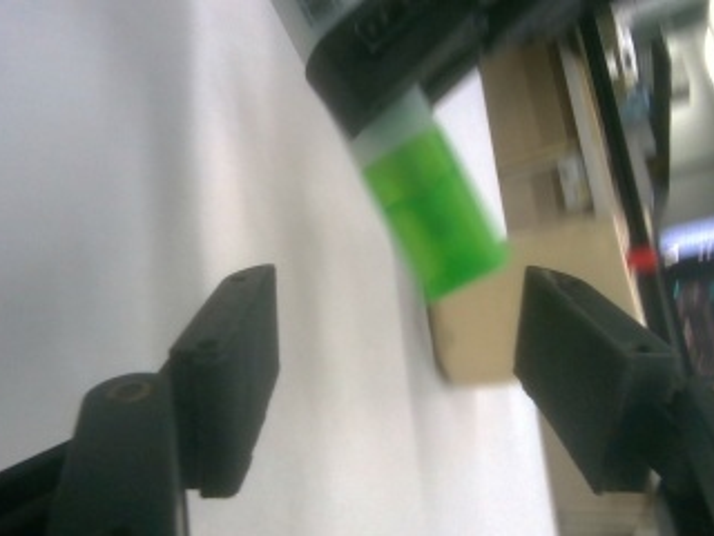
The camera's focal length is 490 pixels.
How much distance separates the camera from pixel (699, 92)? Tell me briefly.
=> That's 3.150m.
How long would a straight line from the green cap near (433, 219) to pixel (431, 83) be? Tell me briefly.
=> Estimated: 0.036m.
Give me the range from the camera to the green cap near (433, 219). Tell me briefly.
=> Close to 0.122m.
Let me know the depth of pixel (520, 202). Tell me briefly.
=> About 1.635m.
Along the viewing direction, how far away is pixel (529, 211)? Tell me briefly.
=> Somewhere near 1.611m.
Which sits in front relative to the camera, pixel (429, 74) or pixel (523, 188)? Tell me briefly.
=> Pixel (429, 74) is nearer.
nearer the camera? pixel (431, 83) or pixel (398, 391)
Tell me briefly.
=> Pixel (431, 83) is nearer the lens.
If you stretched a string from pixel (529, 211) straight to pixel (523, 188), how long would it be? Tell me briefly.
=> Somewhere around 0.083m.
